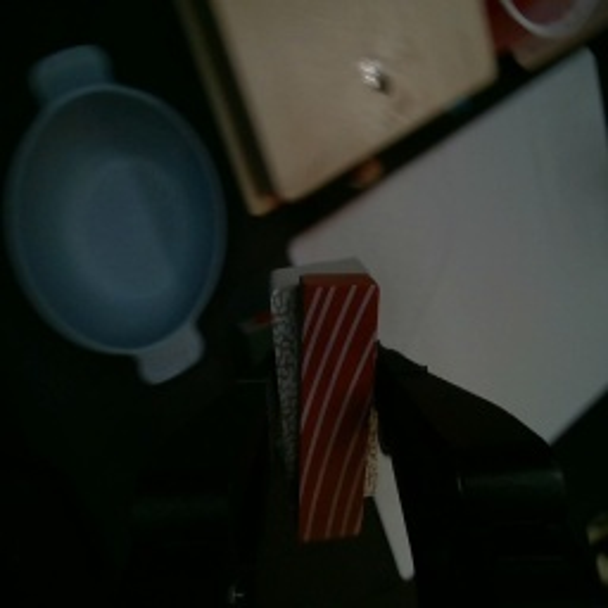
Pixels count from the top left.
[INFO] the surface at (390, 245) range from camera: 32 centimetres.
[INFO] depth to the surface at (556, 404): 39 centimetres.
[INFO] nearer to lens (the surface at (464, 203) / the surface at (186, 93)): The surface at (186, 93).
